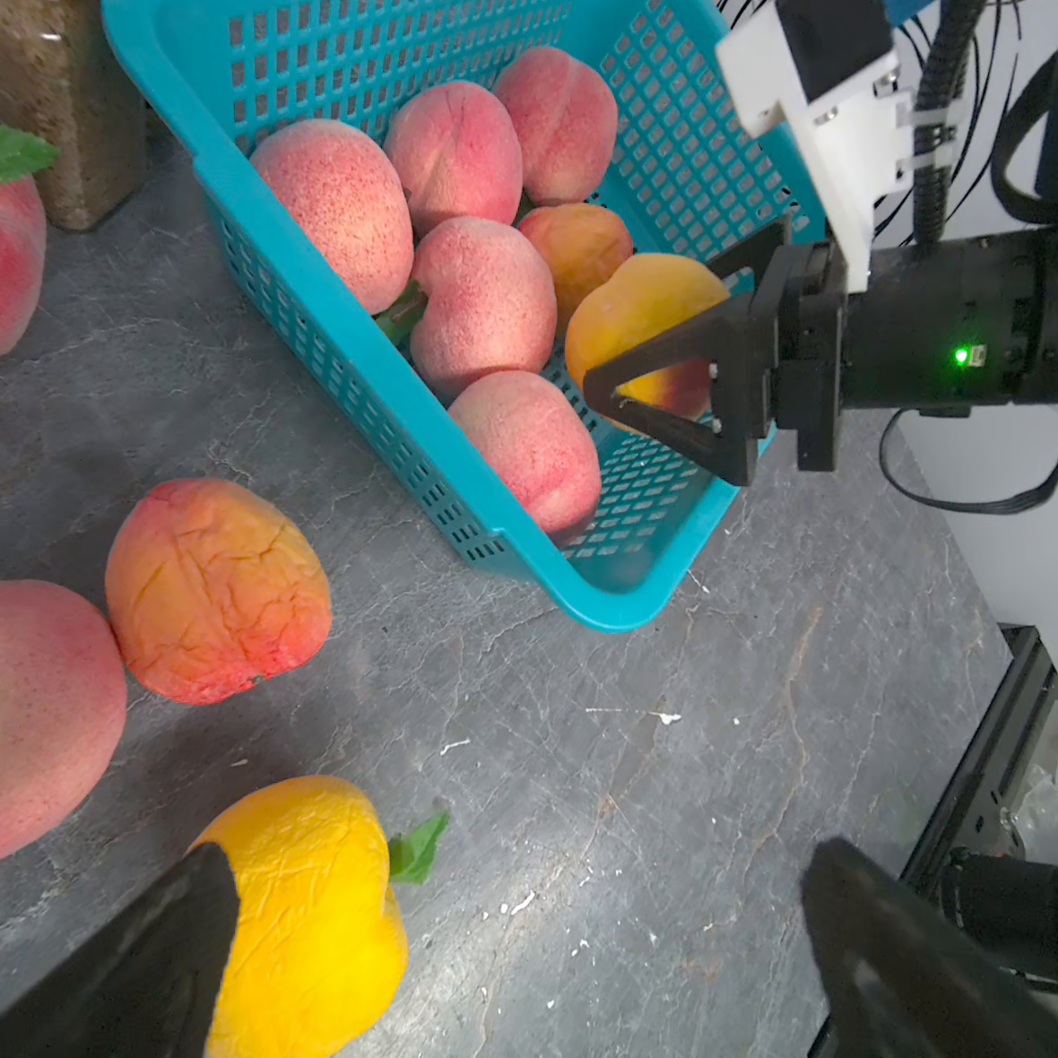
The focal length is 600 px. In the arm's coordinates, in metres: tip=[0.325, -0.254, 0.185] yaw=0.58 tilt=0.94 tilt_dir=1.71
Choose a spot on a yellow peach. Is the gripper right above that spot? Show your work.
Yellow peach: at (316, 914)
Going straight down, the gripper lands at: (337, 815)
Offset right in the picture ≈ -0.003 m
Offset up in the picture ≈ -0.024 m
Picture right, in the arm's axes = (cos(yaw), sin(yaw)) = (cos(0.58), sin(0.58)) = (0.836, 0.548)
Picture up, in the arm's axes = (-sin(yaw), cos(yaw)) = (-0.548, 0.836)
Move = offset right × picture right + offset up × picture up = -0.003 × (0.836, 0.548) + (-0.024) × (-0.548, 0.836) = (0.011, -0.022) m
Target = tip + move = (0.325, -0.254) + (0.011, -0.022) = (0.336, -0.276) m
Length of the move = √(0.011² + (-0.022)²) = 0.025 m
Lined up (within 0.02 m)? 0.025 ≥ 0.02, so no
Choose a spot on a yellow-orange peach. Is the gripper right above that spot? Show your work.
Yellow-orange peach: at (641, 298)
Going straight down, the gripper lands at: (337, 815)
Offset right in the picture ≈ 0.098 m
Offset up in the picture ≈ 0.187 m
Picture right, in the arm's axes = (cos(yaw), sin(yaw)) = (cos(0.58), sin(0.58)) = (0.836, 0.548)
Picture up, in the arm's axes = (-sin(yaw), cos(yaw)) = (-0.548, 0.836)
Move = offset right × picture right + offset up × picture up = 0.098 × (0.836, 0.548) + 0.187 × (-0.548, 0.836) = (-0.021, 0.210) m
Target = tip + move = (0.325, -0.254) + (-0.021, 0.210) = (0.304, -0.044) m
Length of the move = √((-0.021)² + 0.210²) = 0.211 m
Lined up (within 0.02 m)? 0.211 ≥ 0.02, so no
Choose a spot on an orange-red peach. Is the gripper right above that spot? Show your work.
Orange-red peach: at (217, 592)
Going straight down, the gripper lands at: (337, 815)
Offset right in the picture ≈ -0.042 m
Offset up in the picture ≈ 0.061 m
Picture right, in the arm's axes = (cos(yaw), sin(yaw)) = (cos(0.58), sin(0.58)) = (0.836, 0.548)
Picture up, in the arm's axes = (-sin(yaw), cos(yaw)) = (-0.548, 0.836)
Move = offset right × picture right + offset up × picture up = -0.042 × (0.836, 0.548) + 0.061 × (-0.548, 0.836) = (-0.069, 0.028) m
Target = tip + move = (0.325, -0.254) + (-0.069, 0.028) = (0.256, -0.226) m
Length of the move = √((-0.069)² + 0.028²) = 0.074 m
Lined up (within 0.02 m)? 0.074 ≥ 0.02, so no
